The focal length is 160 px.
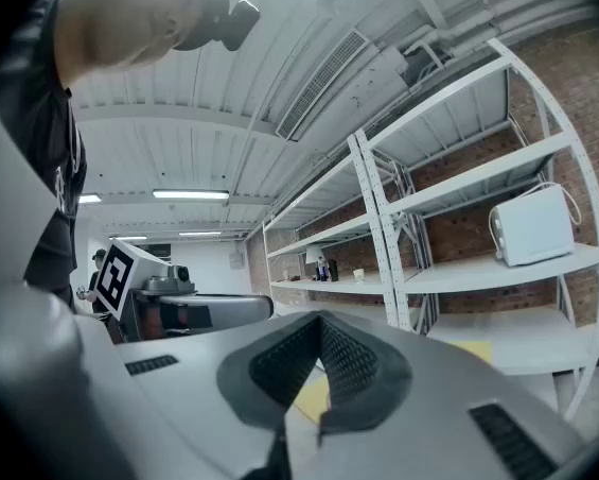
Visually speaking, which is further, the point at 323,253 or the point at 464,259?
the point at 323,253

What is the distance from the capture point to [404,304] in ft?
2.299

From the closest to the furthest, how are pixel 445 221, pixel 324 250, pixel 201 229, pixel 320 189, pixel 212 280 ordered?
1. pixel 445 221
2. pixel 320 189
3. pixel 324 250
4. pixel 201 229
5. pixel 212 280

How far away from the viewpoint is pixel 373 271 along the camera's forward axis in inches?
59.63

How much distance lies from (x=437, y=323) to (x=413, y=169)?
4.099ft

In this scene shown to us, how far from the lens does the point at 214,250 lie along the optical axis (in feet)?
20.006

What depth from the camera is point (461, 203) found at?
780 mm

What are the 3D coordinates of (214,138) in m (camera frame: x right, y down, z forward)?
(-1.148, -1.308, 1.789)

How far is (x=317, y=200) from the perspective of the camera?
1677 mm

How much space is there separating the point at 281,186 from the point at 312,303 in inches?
97.16

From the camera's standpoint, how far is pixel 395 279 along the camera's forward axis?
0.747 metres

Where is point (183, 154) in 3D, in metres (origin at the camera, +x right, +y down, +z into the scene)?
(-1.698, -1.196, 1.908)

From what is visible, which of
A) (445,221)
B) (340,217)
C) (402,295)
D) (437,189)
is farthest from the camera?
(340,217)

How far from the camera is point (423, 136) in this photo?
2.403ft

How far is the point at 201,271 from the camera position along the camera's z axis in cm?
567.5

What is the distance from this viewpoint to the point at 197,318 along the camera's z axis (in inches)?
4.22

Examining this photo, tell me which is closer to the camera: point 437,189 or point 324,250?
point 437,189

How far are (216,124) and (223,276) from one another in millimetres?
5761

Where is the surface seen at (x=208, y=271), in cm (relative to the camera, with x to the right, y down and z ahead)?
(-352.0, 120.9, 580.2)

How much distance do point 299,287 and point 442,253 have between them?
1385 millimetres

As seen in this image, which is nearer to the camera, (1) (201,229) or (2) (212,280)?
(1) (201,229)

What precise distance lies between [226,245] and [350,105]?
6.417 m

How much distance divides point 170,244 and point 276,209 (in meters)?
4.718
